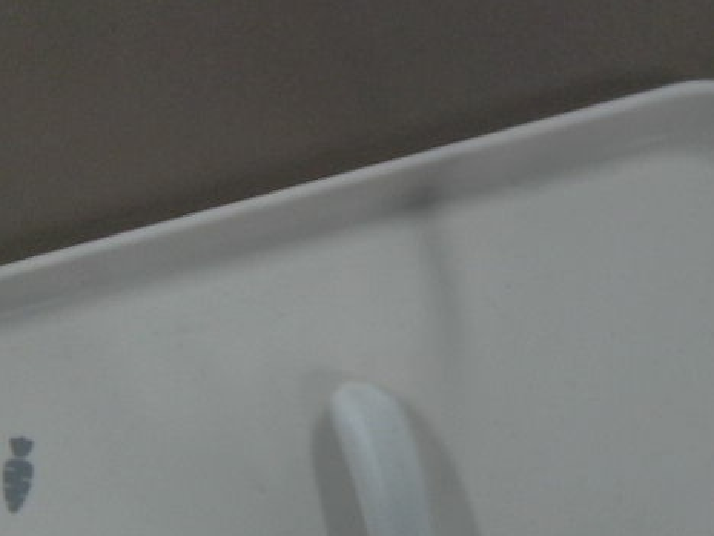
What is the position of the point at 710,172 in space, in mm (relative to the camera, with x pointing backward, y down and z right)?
(-162, -22, 81)

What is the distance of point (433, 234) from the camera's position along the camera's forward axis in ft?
0.537

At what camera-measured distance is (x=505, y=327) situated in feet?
0.533

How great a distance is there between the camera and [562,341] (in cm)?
16.2

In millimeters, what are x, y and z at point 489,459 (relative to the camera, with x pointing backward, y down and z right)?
(-162, 44, 30)

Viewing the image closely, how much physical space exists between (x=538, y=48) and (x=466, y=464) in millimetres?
97

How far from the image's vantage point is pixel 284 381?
0.163m

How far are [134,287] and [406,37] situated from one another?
8.5 centimetres

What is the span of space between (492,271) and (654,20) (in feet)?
0.227

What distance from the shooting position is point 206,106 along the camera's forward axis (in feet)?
0.548

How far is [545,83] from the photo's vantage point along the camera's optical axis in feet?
0.541

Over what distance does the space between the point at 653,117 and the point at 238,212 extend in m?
0.094

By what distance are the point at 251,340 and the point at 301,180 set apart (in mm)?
39

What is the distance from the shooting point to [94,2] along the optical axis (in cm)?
16.8

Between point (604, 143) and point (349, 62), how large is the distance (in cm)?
6.1

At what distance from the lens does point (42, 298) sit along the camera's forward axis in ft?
0.537

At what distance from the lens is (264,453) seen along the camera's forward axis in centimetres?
16.3

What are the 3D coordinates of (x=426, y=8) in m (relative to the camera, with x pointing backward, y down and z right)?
(-0.166, -0.060, 0.016)
